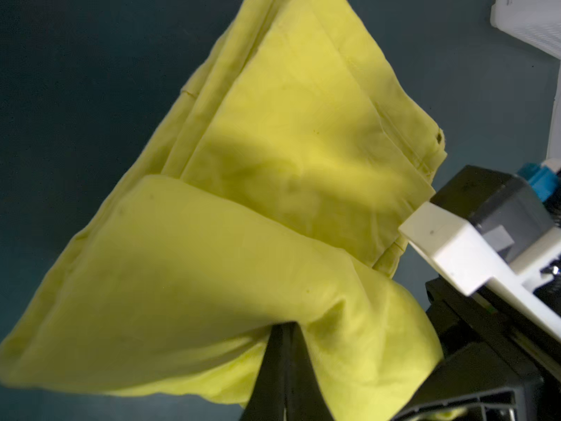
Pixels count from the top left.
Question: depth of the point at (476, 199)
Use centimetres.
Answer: 9.5 cm.

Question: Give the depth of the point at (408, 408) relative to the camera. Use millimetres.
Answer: 128 mm.

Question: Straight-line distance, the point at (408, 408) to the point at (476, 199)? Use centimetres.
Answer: 11.1 cm.

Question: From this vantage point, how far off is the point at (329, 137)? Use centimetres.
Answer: 14.6 cm.

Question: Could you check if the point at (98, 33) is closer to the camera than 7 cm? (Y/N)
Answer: N.

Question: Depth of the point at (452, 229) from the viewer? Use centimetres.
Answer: 9.6 cm.

